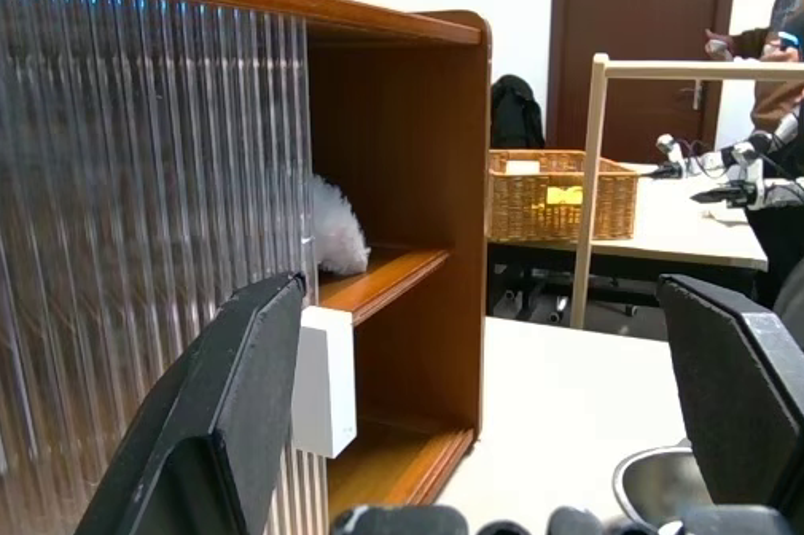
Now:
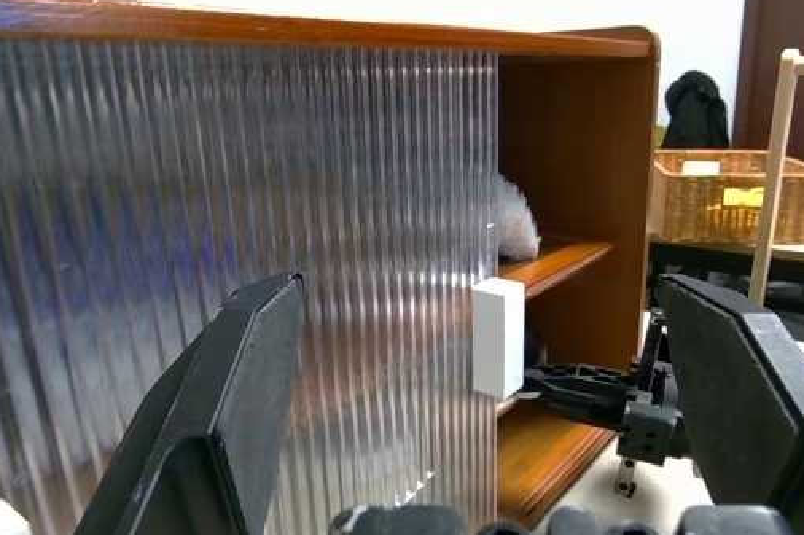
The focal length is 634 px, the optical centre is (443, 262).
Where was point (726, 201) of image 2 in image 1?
[549, 199]
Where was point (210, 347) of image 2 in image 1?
on the gripper
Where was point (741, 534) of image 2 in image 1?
on the gripper
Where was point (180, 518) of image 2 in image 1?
on the gripper
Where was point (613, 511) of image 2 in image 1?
hidden
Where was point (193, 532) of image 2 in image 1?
on the gripper
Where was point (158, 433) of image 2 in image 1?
on the gripper
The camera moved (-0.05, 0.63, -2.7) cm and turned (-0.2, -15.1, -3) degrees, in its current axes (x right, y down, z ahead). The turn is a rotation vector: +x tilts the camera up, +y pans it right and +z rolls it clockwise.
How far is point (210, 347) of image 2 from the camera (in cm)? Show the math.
Match in image 1: it moves with the camera, so can't triangulate
Estimated depth ≈ 7.9 cm
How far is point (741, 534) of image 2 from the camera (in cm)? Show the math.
Match in image 1: it moves with the camera, so can't triangulate
Estimated depth ≈ 6.0 cm
